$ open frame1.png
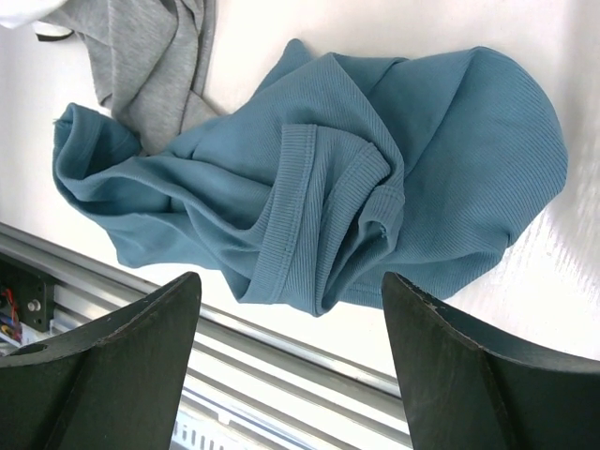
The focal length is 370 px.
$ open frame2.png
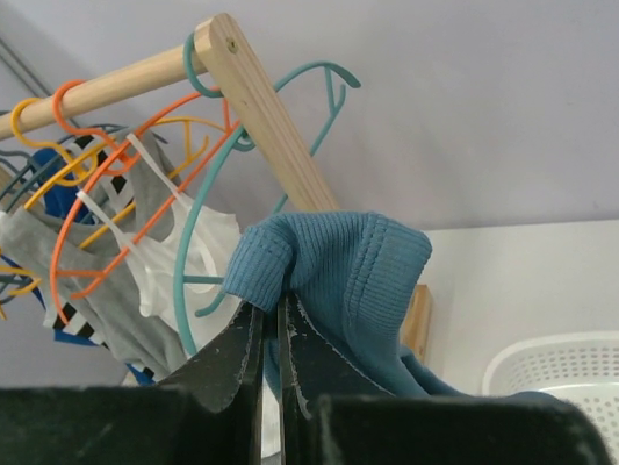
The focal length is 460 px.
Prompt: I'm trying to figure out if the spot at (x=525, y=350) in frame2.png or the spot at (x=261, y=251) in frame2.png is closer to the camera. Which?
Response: That's the spot at (x=261, y=251) in frame2.png.

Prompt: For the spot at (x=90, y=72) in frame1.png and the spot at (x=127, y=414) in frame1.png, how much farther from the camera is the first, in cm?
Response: About 24.9 cm further away.

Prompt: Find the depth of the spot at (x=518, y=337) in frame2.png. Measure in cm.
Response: Roughly 69.1 cm from the viewpoint.

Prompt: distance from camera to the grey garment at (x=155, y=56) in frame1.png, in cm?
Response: Somewhere near 26.2 cm.

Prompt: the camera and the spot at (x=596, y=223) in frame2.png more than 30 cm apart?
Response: Yes

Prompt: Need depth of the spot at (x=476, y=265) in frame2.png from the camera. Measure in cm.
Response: Estimated at 80.5 cm.

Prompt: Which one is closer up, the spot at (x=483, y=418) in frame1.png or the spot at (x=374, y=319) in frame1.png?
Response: The spot at (x=483, y=418) in frame1.png, I think.

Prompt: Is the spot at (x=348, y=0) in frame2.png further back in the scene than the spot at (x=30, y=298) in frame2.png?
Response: No

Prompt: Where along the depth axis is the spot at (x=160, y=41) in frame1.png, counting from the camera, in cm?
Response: That's 25.6 cm.

